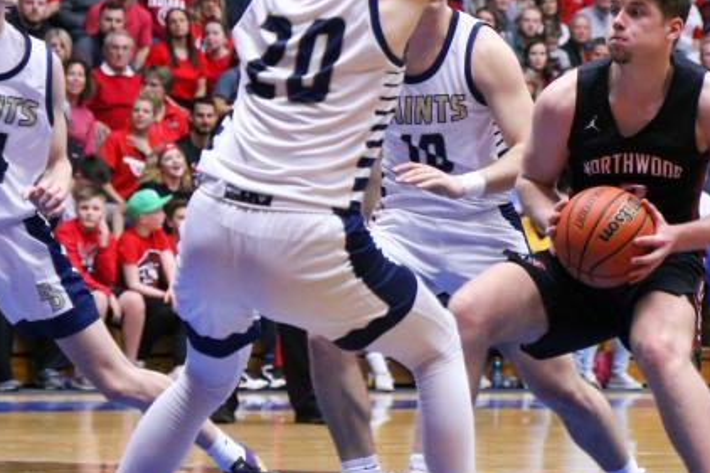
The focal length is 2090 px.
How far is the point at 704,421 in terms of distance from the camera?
6288 millimetres

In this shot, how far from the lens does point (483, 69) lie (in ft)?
22.7

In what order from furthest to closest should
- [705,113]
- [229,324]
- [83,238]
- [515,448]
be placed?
[83,238] > [515,448] > [705,113] > [229,324]

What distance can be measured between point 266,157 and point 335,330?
483 mm

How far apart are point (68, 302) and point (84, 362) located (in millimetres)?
239

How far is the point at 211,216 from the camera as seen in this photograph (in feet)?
17.6

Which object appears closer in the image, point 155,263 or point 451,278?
point 451,278

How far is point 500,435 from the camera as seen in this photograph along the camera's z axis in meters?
11.5

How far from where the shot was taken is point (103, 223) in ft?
48.6

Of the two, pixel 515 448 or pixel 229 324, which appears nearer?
pixel 229 324

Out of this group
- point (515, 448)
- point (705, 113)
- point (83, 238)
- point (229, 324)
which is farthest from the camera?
point (83, 238)

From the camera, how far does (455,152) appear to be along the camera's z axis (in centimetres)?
711

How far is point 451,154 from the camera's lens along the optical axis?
23.3 ft

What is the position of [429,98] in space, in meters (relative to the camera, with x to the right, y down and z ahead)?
(0.25, -0.47, 7.06)

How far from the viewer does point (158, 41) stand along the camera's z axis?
1665 cm

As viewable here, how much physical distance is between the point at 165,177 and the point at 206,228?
980 cm

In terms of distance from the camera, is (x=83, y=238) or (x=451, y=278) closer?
(x=451, y=278)

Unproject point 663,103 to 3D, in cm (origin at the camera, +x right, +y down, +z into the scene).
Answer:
(99, -43, 666)

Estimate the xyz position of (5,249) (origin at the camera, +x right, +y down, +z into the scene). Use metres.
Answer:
(-1.20, 0.04, 7.33)

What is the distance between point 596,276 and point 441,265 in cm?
93

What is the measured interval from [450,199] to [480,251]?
37 centimetres

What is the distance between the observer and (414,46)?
7038 mm

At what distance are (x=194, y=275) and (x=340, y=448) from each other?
180 cm
